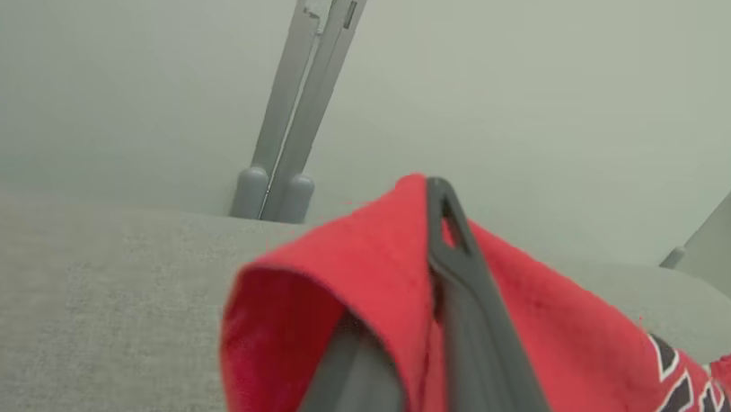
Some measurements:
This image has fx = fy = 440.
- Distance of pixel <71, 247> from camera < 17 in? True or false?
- True
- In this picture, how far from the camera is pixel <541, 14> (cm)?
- It's roughly 56.6 cm from the lens.
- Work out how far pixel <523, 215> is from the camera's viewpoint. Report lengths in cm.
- It's 80.2 cm away.
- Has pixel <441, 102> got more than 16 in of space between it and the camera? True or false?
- True
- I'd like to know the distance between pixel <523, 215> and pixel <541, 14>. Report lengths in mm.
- 373 mm
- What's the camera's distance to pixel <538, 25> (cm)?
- 57.3 cm from the camera.
